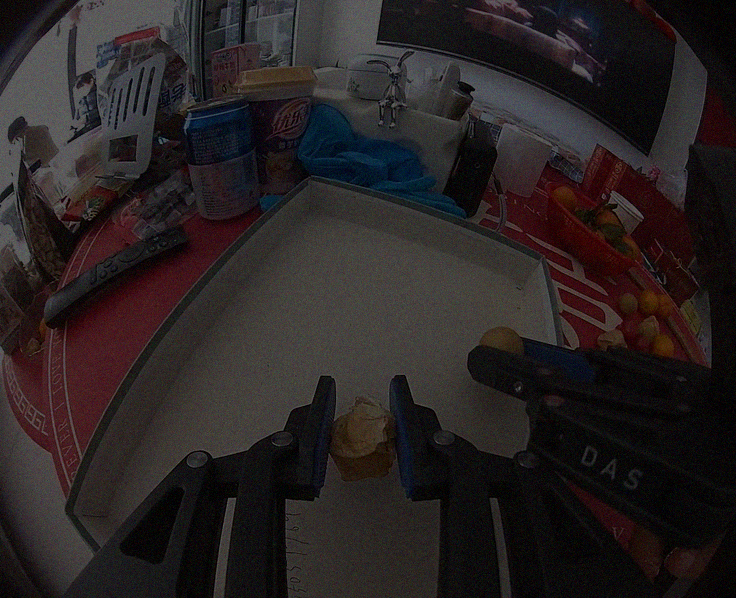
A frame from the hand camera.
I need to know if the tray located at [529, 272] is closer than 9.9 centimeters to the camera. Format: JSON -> {"result": false}
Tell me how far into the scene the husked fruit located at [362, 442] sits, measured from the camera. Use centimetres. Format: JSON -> {"result_cm": 8.7}
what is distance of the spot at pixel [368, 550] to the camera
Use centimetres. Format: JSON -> {"result_cm": 9.1}
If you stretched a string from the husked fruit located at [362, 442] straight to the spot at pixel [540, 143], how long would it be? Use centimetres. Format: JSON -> {"result_cm": 42.0}
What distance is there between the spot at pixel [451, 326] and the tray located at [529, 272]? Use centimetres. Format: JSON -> {"result_cm": 8.9}
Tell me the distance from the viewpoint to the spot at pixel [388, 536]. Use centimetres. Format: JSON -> {"result_cm": 9.6}
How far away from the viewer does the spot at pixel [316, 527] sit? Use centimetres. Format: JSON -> {"result_cm": 9.6}
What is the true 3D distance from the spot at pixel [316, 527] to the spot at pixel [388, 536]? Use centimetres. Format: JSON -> {"result_cm": 3.1}
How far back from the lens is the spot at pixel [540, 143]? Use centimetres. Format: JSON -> {"result_cm": 28.0}
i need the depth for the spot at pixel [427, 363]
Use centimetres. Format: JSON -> {"result_cm": 15.5}
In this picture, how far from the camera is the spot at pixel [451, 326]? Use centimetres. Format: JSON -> {"result_cm": 17.4}
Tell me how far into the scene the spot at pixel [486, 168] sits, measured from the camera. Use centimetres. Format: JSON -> {"result_cm": 22.3}
